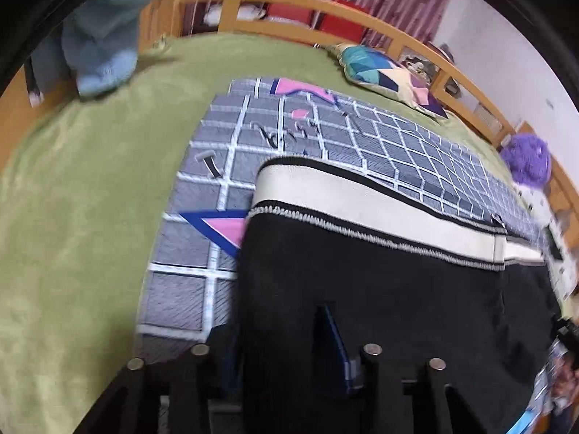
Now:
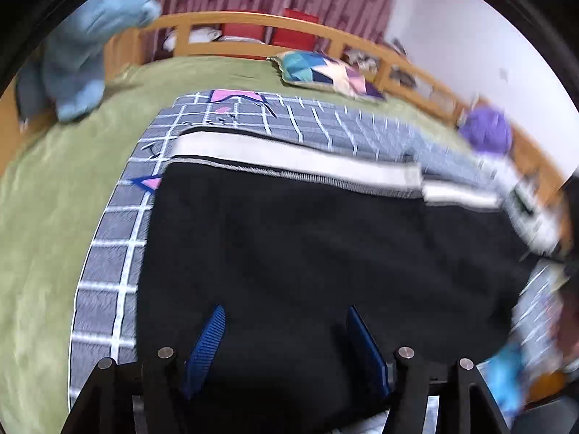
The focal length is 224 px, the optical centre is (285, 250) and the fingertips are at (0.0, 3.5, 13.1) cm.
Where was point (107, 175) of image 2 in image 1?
[144, 192]
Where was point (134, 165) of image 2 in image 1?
[187, 187]
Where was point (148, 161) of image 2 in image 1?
[208, 182]
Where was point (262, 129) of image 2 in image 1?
[355, 156]
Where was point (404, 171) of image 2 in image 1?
[494, 239]
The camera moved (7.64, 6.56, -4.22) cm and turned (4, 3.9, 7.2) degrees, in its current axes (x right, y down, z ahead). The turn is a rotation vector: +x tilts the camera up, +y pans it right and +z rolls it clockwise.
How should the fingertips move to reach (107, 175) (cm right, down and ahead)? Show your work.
In image 1: (144, 192)
Lens distortion: too large to triangulate
Depth by eye: about 18.4 cm
Right of the camera: about -20.3 cm
Down from the camera: about -8.5 cm
From the fingertips = (right, down, depth) - fingertips = (-20.3, -8.5, 18.4) - (0.0, 3.5, 13.1) = (-20.3, -12.0, 5.3) cm
Is that point where the fingertips would close? no
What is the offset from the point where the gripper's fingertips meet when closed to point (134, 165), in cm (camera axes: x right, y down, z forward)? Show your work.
In image 1: (187, 187)
Lens distortion: too large to triangulate
Depth by eye: about 19.1 cm
Right of the camera: about -16.6 cm
Down from the camera: about -9.2 cm
From the fingertips = (right, down, depth) - fingertips = (-16.6, -9.2, 19.1) - (0.0, 3.5, 13.1) = (-16.6, -12.7, 6.0) cm
Is that point where the fingertips would close? no
